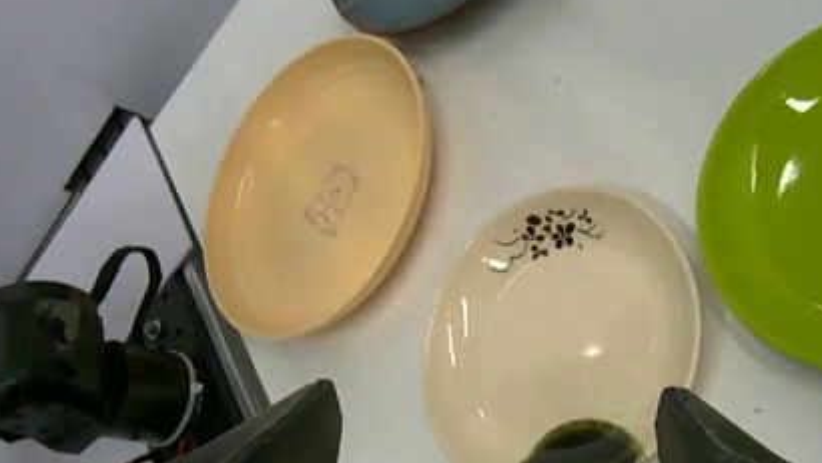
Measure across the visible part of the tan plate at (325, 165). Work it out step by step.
Actual span ≈ 19.8 cm
Edge pixels: (254, 333), (386, 45)
Apparent span = √((386 − 254)² + (333 − 45)²) = 317 px
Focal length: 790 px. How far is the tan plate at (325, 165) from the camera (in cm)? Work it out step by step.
Depth = focal length × actual span / apparent span = 790 × 19.8 / 317 = 49.3 cm
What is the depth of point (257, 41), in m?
0.613
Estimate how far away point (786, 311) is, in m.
0.311
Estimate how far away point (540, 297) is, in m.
0.390
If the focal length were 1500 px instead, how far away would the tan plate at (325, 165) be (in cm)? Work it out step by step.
Depth = focal length × actual span / apparent span = 1500 × 19.8 / 317 = 93.7 cm
